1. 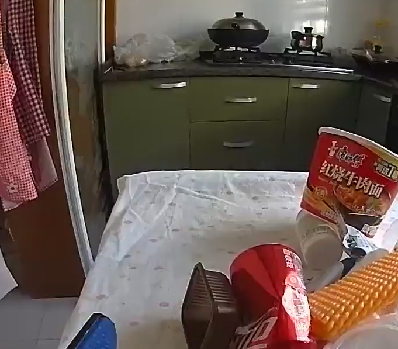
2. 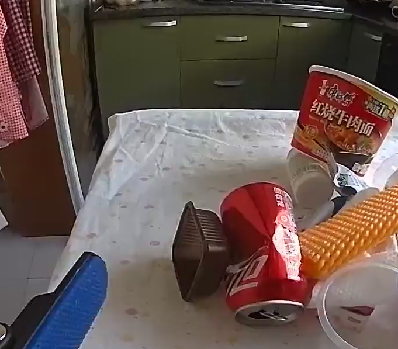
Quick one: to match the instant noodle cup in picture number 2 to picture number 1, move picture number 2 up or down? down
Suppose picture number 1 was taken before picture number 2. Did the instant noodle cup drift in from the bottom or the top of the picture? the bottom
